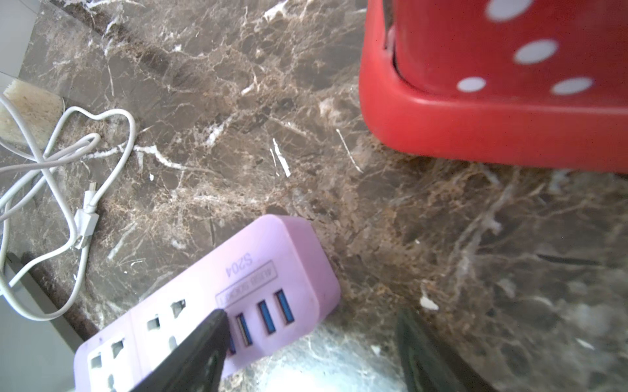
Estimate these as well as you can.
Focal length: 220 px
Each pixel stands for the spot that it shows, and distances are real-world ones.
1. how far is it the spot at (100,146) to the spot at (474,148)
The segment joining the spot at (100,146) and the spot at (474,148) has a length of 29.8 cm.
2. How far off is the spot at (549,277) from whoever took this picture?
From where the picture was taken, the spot at (549,277) is about 8.3 cm away.
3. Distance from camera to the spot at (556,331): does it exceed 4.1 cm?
yes
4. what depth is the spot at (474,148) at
The distance from the camera to the spot at (474,148) is 7.8 cm.
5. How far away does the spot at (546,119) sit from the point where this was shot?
In camera coordinates, the spot at (546,119) has a depth of 6.1 cm.
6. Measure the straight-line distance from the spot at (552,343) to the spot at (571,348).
The distance from the spot at (552,343) to the spot at (571,348) is 0.5 cm.
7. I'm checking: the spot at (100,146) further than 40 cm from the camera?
no
